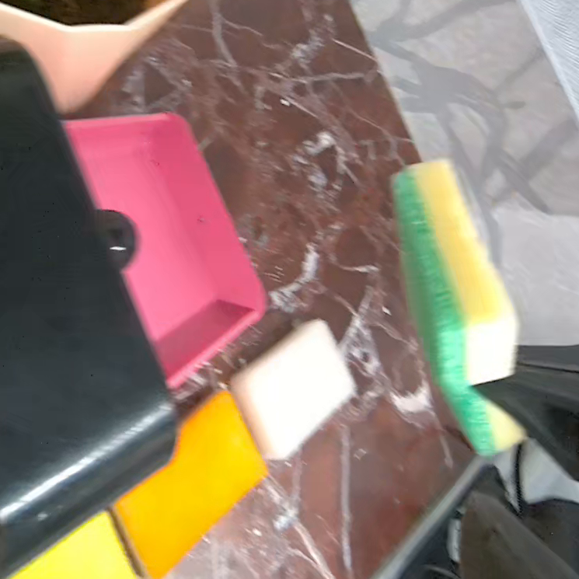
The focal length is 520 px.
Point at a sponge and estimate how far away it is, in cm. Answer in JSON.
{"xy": [450, 288], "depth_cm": 17.2}
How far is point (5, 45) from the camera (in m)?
0.225
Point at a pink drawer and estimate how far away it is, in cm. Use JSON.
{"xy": [169, 231], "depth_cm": 43.4}
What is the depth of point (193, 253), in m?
0.440
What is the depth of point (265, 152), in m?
0.557
